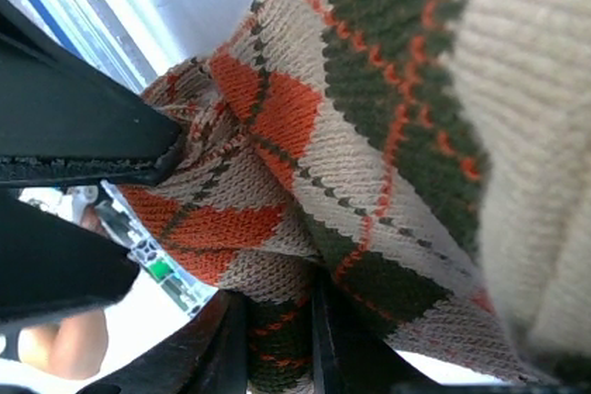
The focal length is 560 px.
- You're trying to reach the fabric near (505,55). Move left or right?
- right
